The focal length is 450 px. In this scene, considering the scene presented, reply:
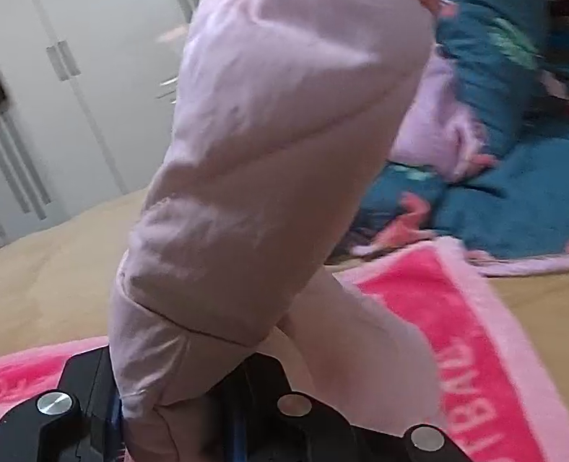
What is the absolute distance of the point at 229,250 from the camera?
69mm

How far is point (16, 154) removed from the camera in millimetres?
2821

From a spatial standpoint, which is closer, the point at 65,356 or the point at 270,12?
the point at 270,12

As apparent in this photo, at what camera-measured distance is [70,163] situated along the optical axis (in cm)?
237.5

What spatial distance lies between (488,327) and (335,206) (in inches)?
19.22

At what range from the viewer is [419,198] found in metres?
0.690

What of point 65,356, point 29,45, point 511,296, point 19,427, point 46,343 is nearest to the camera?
point 19,427

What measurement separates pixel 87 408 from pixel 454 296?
543mm

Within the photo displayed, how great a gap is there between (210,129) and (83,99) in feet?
8.404

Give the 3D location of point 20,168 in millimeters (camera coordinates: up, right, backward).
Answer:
(467, -1955, -2872)

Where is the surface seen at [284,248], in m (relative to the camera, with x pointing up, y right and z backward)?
(-0.003, 0.000, -0.071)

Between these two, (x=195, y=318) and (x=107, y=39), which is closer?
(x=195, y=318)

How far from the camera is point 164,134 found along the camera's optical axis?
95.82 inches

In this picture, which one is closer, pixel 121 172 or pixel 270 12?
pixel 270 12

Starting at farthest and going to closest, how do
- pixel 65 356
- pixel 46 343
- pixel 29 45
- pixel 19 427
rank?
1. pixel 29 45
2. pixel 46 343
3. pixel 65 356
4. pixel 19 427

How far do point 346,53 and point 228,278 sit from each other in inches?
1.54

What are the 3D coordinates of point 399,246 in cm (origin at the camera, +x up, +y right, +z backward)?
(-2.4, 17.8, -66.7)

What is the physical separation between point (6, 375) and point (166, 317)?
777 mm

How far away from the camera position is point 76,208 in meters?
2.488

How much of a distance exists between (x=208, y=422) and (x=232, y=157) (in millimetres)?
53

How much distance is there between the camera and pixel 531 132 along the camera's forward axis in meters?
0.713

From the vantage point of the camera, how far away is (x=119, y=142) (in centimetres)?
239.4

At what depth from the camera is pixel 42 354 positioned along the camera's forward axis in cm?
70.2
